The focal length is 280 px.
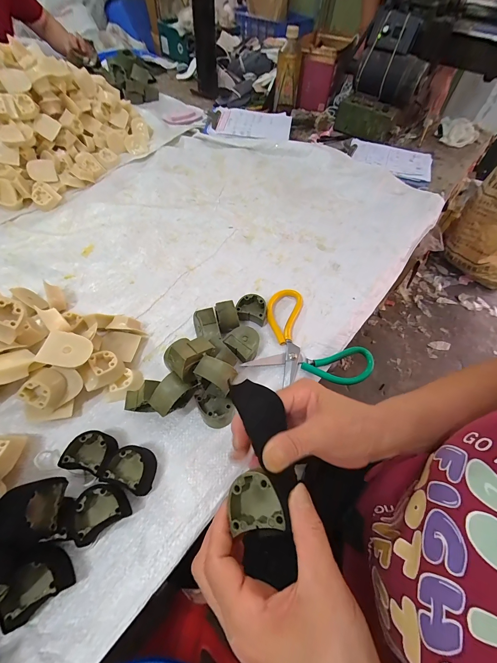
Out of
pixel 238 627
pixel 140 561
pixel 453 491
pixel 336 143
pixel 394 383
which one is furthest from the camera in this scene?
pixel 394 383

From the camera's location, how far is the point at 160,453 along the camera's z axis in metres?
0.323

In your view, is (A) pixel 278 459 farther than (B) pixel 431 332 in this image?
No

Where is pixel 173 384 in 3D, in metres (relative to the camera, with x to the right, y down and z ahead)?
(-0.084, 0.059, 0.312)

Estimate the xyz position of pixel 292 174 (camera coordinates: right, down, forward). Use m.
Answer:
(0.099, -0.353, 0.628)

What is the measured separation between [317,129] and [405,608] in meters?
0.921

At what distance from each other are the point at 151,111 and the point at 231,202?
0.475 m

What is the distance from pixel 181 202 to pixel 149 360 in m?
0.354

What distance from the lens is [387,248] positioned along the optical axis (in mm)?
541

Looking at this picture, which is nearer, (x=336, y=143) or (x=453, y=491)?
(x=453, y=491)

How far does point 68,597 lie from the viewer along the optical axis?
0.254 meters

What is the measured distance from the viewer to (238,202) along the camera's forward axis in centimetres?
58.4

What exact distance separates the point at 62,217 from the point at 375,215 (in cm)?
61.1

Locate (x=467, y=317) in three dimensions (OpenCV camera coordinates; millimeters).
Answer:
(1055, -68, 1347)

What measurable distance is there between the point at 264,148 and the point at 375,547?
773 millimetres

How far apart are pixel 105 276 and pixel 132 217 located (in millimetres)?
148

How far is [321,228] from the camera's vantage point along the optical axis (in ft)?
1.800

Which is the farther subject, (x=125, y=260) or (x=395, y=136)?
(x=395, y=136)

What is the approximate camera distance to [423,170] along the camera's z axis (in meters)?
0.675

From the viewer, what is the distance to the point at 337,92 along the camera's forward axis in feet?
2.716

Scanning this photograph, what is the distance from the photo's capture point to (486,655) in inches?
5.13

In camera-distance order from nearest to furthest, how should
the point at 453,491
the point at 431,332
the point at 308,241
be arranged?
the point at 453,491 → the point at 308,241 → the point at 431,332

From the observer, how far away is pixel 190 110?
2.609ft
